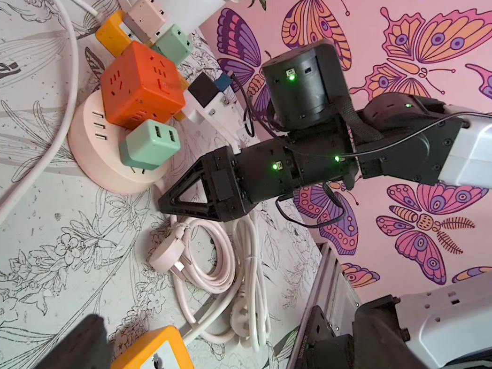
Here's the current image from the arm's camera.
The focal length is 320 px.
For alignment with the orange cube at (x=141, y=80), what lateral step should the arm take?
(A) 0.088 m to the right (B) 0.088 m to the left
B
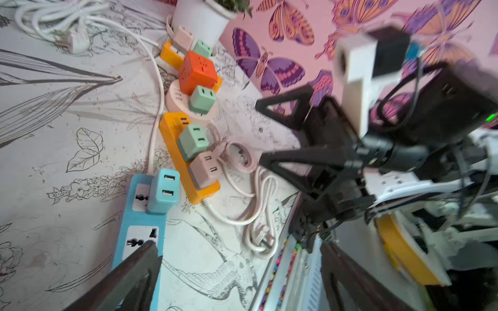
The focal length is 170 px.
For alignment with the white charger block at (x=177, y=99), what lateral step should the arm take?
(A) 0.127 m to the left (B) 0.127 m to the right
A
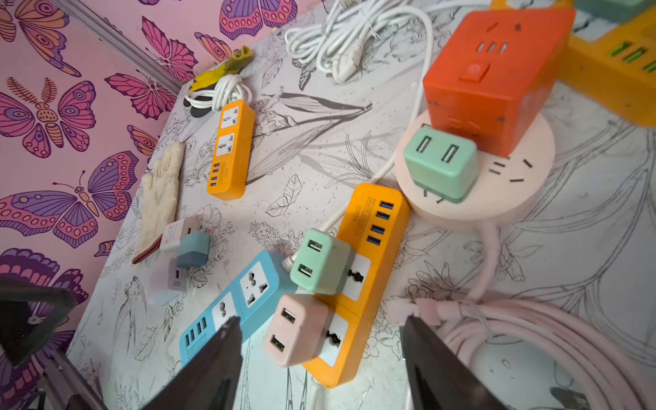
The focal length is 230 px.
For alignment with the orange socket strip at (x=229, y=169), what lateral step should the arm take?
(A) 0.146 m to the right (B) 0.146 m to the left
B
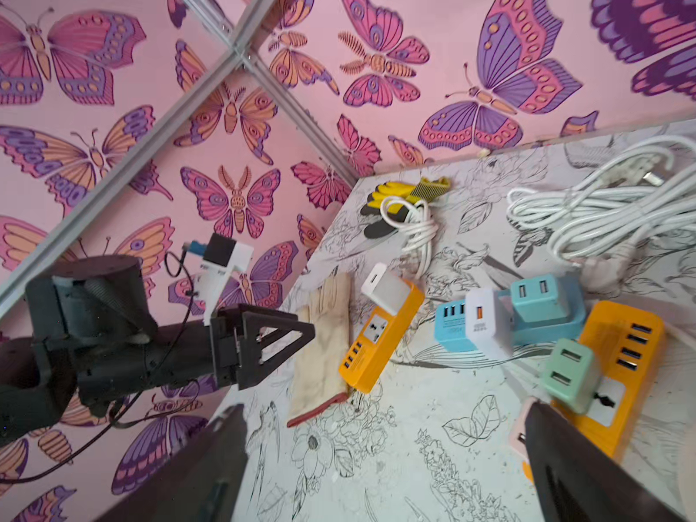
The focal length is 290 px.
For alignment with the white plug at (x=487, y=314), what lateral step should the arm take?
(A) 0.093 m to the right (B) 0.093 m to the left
A
